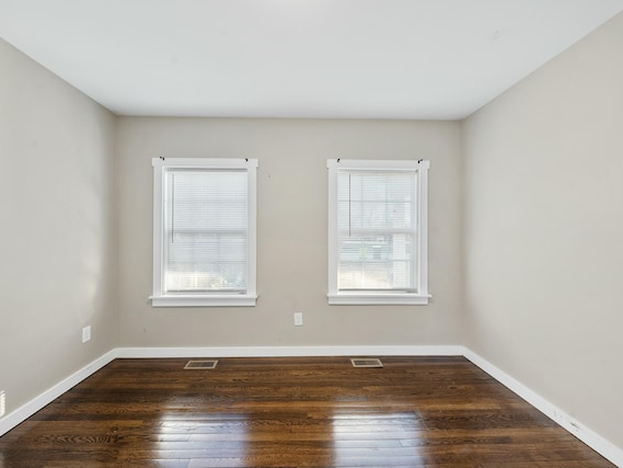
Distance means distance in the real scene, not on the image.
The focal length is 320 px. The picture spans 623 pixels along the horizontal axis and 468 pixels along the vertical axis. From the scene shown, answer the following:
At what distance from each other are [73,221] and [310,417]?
2416 millimetres

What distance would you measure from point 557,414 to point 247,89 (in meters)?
3.27

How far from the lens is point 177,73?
233cm

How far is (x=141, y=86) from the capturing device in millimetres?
2505

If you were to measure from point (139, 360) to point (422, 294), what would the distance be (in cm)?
295

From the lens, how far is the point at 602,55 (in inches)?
75.2

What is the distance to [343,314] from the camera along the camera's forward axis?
10.8 ft

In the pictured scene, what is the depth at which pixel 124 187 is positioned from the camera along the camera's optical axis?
313cm

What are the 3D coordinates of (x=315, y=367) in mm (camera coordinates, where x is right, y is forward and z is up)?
(34, 2977, -1256)

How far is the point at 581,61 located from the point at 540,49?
0.25 metres

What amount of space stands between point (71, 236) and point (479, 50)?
3.33 meters

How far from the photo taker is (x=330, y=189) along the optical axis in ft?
10.7

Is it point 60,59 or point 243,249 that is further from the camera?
point 243,249

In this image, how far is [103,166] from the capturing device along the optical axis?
294 cm

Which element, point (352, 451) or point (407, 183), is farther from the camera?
point (407, 183)

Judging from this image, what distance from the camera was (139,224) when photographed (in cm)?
314

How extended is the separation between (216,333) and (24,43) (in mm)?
2697

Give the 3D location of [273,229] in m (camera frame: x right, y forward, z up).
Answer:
(-0.40, 3.23, 0.04)

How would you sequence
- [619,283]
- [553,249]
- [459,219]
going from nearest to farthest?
[619,283]
[553,249]
[459,219]

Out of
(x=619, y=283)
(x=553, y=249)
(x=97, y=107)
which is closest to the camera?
(x=619, y=283)

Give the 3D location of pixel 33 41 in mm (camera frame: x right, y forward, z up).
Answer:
(-1758, 1924, 1216)

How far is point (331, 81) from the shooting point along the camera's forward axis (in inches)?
97.7

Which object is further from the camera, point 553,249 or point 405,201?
point 405,201
